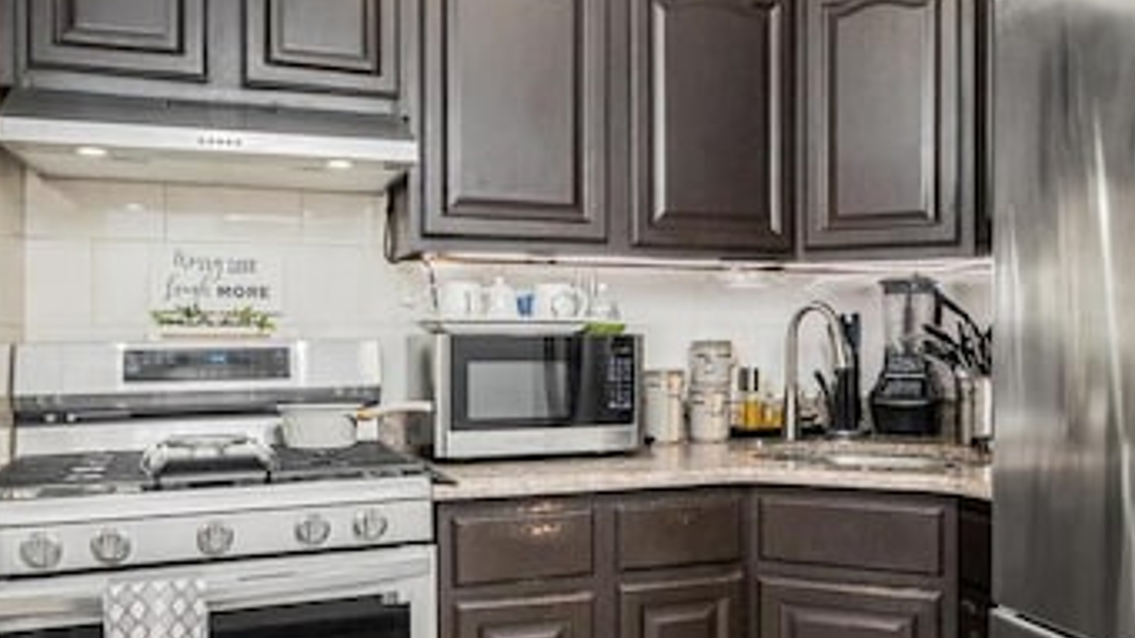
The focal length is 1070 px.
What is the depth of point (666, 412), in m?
3.02
